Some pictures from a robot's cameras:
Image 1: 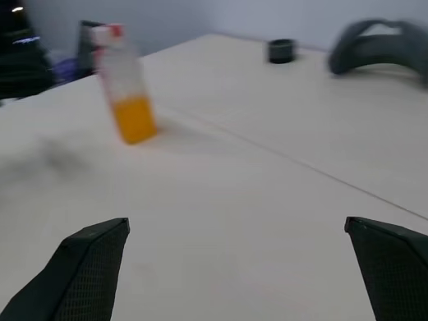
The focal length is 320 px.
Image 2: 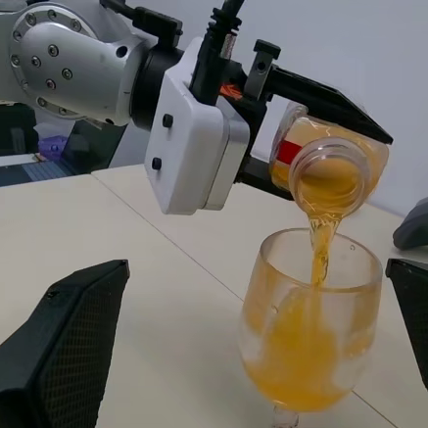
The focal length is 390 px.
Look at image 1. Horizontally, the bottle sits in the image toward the left.
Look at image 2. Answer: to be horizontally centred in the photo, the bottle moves left.
